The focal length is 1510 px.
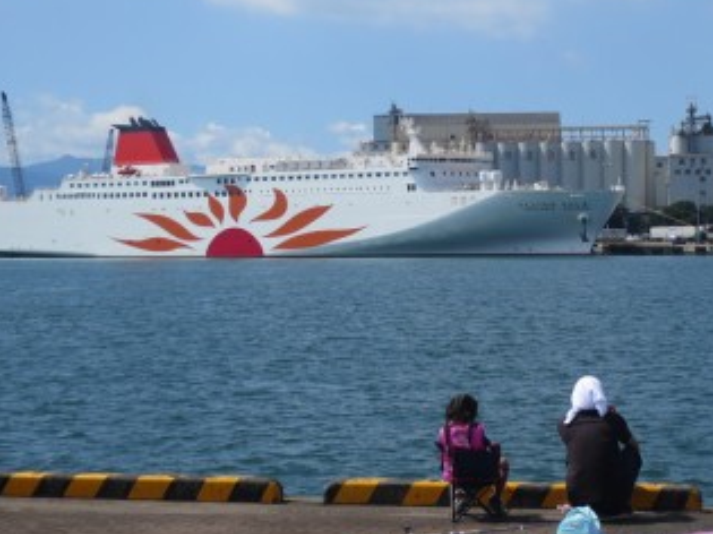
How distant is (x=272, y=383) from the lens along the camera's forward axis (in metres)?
21.3

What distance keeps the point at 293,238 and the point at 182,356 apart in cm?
4805

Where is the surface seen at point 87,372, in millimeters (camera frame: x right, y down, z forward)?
(-4153, 1619, 23958)

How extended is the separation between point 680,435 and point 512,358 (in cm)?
913

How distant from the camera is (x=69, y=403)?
1989cm

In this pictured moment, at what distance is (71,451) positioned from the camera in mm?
15786

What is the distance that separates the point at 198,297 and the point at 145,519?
38282mm

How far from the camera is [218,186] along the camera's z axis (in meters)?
76.2

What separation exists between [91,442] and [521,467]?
5173mm

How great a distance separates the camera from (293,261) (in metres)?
77.3

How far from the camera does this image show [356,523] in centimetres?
796

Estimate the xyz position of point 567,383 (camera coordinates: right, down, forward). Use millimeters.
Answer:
(2887, 1603, 20709)

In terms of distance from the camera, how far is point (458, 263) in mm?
69555

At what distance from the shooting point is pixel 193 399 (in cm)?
1992

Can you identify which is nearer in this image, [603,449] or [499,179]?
[603,449]

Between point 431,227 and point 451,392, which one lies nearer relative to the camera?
point 451,392

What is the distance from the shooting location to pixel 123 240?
80448 mm

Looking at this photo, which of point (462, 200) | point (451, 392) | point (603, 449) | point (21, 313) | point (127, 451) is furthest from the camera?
point (462, 200)

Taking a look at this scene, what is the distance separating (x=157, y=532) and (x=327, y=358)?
56.6 feet

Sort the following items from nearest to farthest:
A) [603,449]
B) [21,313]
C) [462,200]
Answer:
[603,449] < [21,313] < [462,200]

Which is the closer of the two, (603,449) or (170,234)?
(603,449)

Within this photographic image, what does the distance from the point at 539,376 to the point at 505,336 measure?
754 centimetres

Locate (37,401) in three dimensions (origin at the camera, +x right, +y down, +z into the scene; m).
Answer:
(-4.13, 1.74, 20.18)
